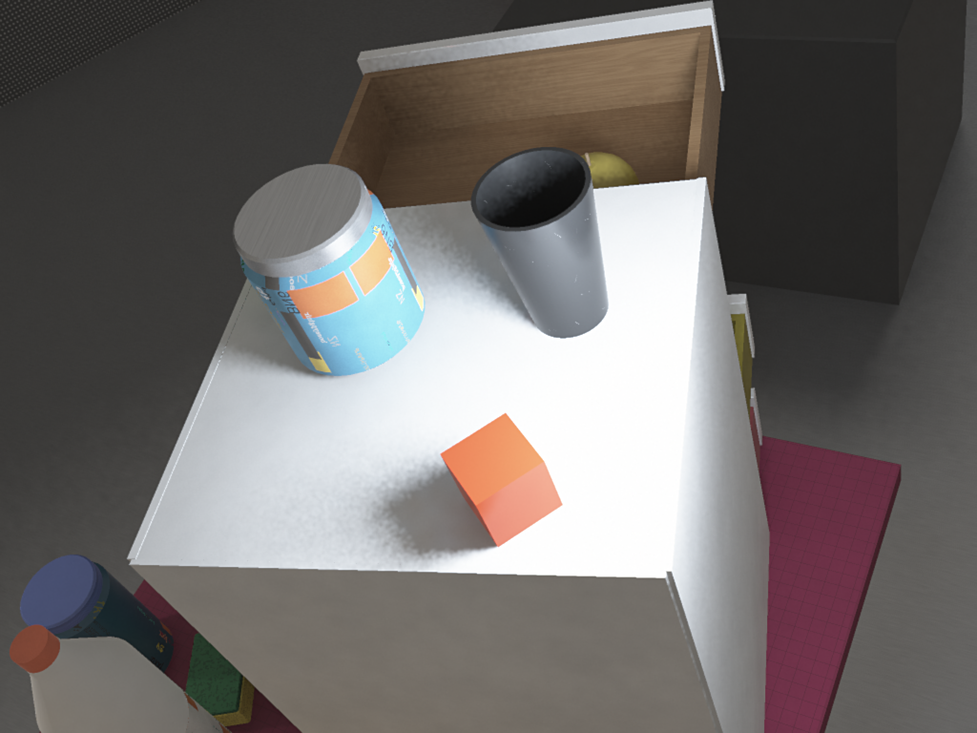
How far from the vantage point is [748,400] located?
99.8 centimetres

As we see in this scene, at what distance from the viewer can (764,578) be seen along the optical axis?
96.6cm

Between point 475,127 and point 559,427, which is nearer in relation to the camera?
point 559,427

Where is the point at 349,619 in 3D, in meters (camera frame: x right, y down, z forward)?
(-0.081, 0.148, 0.641)

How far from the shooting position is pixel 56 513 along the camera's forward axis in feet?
8.183

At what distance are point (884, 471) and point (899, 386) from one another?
1123 millimetres

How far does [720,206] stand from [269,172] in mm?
1448

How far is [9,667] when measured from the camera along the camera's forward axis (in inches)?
88.59

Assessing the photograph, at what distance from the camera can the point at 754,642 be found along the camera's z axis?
0.867 m

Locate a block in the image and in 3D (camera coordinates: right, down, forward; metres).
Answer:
(503, 479), at (0.007, 0.056, 0.548)

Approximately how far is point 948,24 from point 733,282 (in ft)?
2.124

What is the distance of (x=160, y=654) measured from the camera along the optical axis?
1.104 meters

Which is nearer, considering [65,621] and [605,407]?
[605,407]

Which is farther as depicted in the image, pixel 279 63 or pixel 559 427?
pixel 279 63

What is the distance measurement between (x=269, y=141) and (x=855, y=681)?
224.5 centimetres

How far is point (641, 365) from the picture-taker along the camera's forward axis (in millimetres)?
624

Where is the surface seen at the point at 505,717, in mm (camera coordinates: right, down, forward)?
(11, 229, 718)

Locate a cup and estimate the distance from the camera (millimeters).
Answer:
[551, 248], 587 millimeters

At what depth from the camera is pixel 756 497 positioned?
92.4 cm
